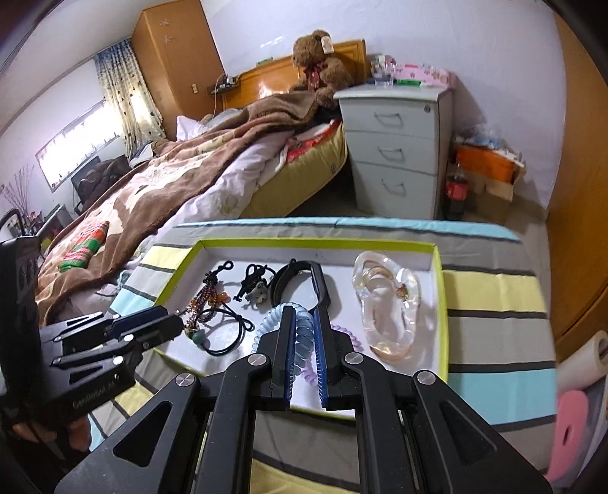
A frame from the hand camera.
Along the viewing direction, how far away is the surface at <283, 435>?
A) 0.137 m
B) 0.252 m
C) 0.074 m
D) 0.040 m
A
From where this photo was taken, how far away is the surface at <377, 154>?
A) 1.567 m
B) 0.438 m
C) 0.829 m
C
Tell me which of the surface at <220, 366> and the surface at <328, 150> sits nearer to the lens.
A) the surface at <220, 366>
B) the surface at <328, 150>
A
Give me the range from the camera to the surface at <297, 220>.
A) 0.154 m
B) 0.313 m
B
